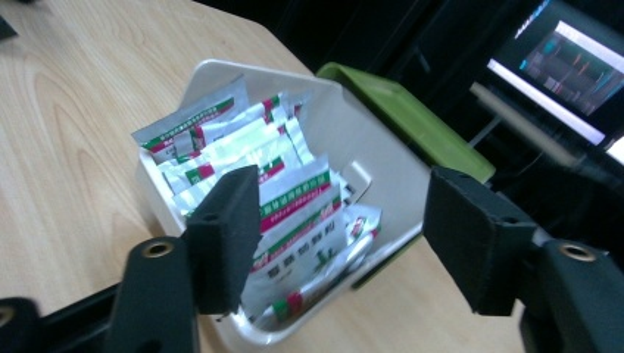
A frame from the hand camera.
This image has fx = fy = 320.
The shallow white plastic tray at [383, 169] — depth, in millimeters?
249 mm
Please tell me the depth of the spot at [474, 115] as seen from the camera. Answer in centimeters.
168.3 cm
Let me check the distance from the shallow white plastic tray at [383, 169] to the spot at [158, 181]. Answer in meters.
0.159 m
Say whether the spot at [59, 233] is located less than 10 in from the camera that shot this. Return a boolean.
true
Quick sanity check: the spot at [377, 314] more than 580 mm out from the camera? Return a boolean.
false
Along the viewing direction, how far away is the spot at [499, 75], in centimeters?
149.8 cm
